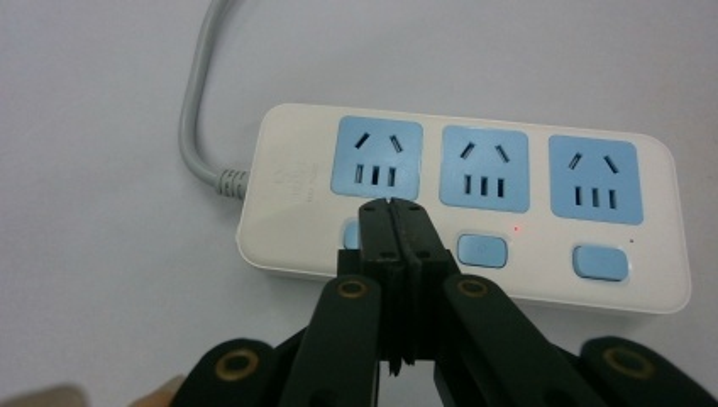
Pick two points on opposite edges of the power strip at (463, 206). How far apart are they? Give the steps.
Physical size ≈ 16.7 cm
Edge pixels: (249, 186), (682, 227)
Size in the image = √((682 - 249)² + (227 - 186)²) = 435 px
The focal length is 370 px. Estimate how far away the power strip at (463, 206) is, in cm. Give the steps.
Distance from the camera = focal length × physical size / size in the image = 370 × 16.7 / 435 = 14.2 cm
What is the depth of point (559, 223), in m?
0.14
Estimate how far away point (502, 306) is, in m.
0.07
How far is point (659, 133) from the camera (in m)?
0.18
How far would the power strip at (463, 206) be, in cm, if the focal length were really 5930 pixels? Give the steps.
Distance from the camera = focal length × physical size / size in the image = 5930 × 16.7 / 435 = 227.7 cm
